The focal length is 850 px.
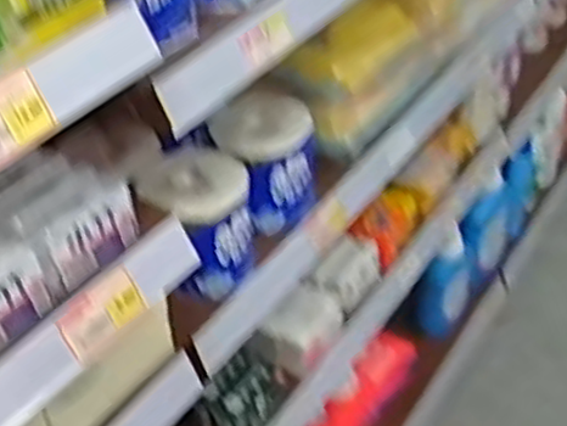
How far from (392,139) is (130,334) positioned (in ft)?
1.488

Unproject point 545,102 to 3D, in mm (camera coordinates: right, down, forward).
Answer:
(526, -221, 1717)

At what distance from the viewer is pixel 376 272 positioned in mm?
1215

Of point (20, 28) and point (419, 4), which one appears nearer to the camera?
point (20, 28)

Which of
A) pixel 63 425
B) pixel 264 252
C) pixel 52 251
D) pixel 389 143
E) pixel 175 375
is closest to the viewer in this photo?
pixel 52 251

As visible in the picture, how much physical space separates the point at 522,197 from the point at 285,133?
3.074ft

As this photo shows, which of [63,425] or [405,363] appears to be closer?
[63,425]

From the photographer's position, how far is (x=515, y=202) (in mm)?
1648

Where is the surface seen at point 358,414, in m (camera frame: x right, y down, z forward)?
(0.121, 0.325, 1.366)

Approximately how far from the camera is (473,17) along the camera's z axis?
1.174m

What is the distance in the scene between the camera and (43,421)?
2.152 ft

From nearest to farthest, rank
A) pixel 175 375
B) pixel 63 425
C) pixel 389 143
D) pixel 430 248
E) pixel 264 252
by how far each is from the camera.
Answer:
pixel 63 425
pixel 175 375
pixel 264 252
pixel 389 143
pixel 430 248

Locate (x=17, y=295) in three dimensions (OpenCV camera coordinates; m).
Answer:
(-0.174, 0.054, 0.548)

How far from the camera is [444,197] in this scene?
135.7cm

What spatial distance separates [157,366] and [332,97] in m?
0.375

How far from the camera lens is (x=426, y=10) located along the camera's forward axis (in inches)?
41.50

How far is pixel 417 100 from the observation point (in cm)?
109.9

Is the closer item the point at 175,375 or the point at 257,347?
the point at 175,375

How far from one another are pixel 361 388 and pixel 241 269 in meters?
0.601

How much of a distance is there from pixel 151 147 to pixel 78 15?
32.6 centimetres

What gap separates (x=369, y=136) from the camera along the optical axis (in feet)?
3.258

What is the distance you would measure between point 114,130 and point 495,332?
0.969 m

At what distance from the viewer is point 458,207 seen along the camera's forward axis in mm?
1448
